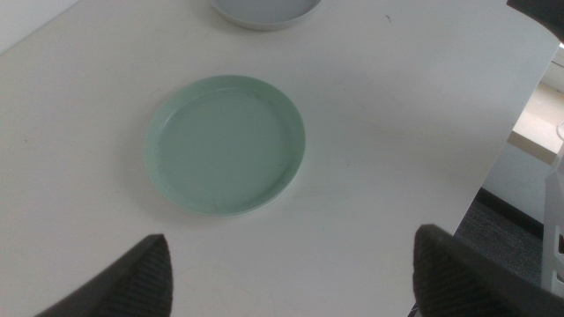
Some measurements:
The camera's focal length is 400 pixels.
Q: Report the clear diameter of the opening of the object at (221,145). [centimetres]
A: 18.5
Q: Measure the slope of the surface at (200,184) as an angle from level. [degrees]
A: 4
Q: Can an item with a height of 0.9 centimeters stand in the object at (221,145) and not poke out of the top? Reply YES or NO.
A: YES
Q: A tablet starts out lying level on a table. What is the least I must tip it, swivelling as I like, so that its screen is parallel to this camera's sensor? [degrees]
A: 31
